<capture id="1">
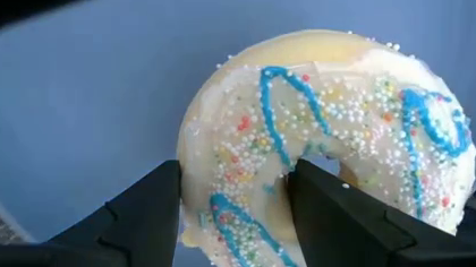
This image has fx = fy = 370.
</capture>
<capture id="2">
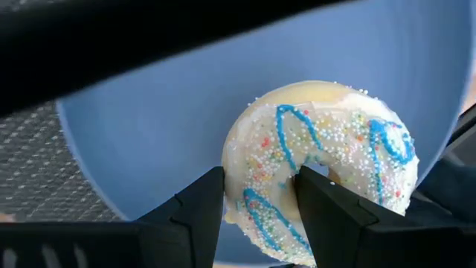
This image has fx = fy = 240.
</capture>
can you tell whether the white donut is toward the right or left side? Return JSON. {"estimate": "right"}
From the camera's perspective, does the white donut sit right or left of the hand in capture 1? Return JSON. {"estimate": "right"}
